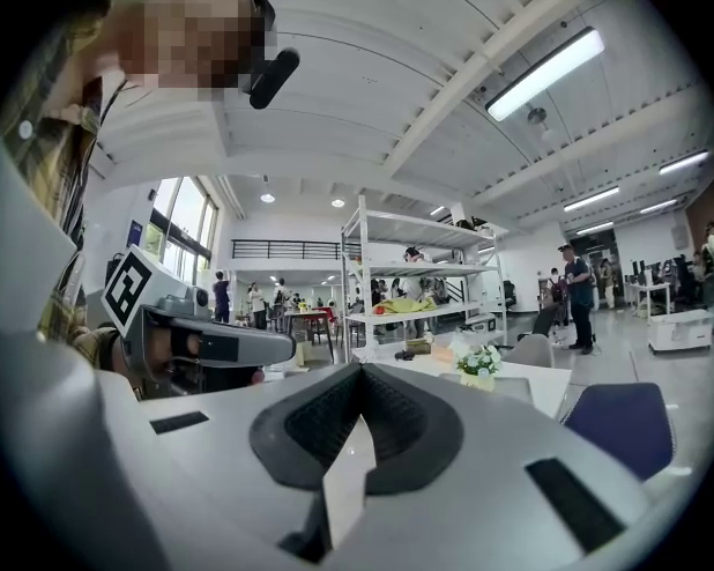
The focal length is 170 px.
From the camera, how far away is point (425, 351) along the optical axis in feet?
4.82

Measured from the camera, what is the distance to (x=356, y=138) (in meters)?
1.69

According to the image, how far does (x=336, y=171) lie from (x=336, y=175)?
5.3cm

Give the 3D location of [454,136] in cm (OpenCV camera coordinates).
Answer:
(119.6, -180.9, 156.4)

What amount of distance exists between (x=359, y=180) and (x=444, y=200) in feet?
4.98

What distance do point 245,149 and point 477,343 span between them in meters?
3.42

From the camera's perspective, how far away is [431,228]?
1734 mm

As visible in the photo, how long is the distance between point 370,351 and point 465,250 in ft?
7.69

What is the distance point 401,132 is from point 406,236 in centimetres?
126.0

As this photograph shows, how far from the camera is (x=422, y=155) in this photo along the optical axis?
76.70 inches

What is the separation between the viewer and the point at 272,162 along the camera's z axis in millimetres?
1695

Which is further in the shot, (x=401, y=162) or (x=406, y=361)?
(x=401, y=162)

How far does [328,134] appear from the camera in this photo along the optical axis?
1.62m

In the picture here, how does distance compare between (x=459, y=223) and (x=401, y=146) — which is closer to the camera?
(x=401, y=146)

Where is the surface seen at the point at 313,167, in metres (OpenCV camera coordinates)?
(-0.539, -1.457, 1.872)

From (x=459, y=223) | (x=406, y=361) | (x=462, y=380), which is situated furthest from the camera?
(x=459, y=223)

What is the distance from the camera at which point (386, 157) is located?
80.03 inches

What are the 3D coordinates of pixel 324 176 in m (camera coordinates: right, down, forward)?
(-0.428, -1.403, 2.006)

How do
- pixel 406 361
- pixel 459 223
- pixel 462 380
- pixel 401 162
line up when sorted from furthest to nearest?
pixel 459 223, pixel 401 162, pixel 406 361, pixel 462 380

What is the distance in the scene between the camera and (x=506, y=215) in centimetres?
343.1

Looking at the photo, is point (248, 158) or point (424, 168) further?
point (424, 168)

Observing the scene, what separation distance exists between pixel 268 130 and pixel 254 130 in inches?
6.37

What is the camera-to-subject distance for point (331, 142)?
174.8cm
